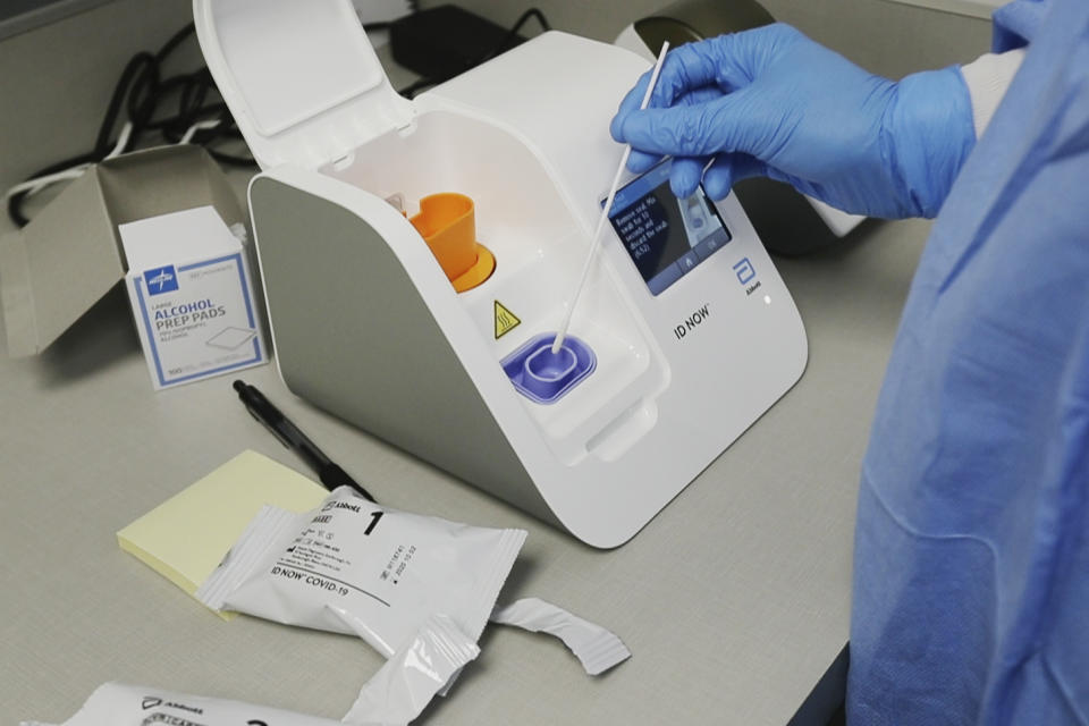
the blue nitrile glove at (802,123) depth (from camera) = 84 centimeters
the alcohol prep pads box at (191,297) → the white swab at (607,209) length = 23 centimeters
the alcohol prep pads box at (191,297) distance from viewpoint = 88 centimeters
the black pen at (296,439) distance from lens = 86 centimeters
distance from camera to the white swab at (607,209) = 83 centimeters
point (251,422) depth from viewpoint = 89 centimeters
